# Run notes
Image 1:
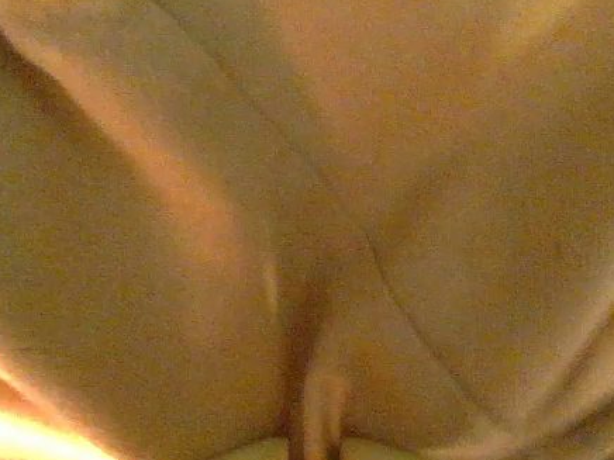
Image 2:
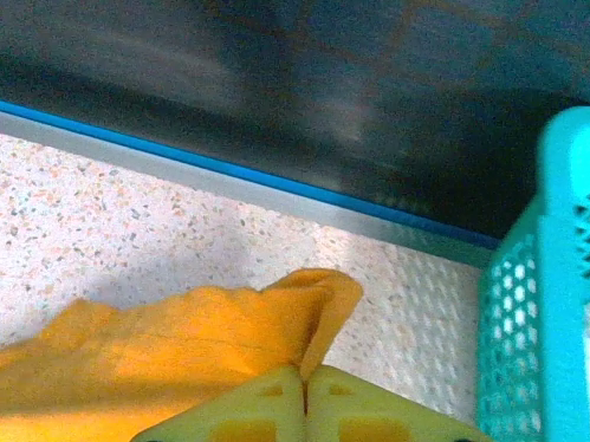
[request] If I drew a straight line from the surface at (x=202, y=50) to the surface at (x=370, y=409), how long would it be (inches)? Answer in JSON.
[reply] {"value_in": 7.1}
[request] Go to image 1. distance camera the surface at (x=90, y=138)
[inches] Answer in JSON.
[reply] {"value_in": 3.2}
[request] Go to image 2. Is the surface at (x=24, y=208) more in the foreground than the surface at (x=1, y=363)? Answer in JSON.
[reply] {"value": false}
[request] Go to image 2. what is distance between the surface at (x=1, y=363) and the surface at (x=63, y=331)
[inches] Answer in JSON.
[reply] {"value_in": 1.0}
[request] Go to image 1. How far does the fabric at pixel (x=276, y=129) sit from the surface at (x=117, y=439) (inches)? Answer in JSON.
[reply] {"value_in": 2.2}
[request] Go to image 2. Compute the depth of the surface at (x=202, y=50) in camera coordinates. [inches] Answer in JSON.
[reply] {"value_in": 8.2}
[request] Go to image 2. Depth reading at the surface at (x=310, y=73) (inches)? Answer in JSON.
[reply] {"value_in": 8.2}
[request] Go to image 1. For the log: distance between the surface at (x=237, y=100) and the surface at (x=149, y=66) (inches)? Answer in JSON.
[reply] {"value_in": 0.5}
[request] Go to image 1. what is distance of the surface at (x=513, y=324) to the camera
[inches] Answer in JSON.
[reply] {"value_in": 3.5}
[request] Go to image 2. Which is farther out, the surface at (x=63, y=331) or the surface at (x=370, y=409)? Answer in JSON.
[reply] {"value": "surface at (x=63, y=331)"}
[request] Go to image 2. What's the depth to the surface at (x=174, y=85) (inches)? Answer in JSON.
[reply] {"value_in": 9.1}
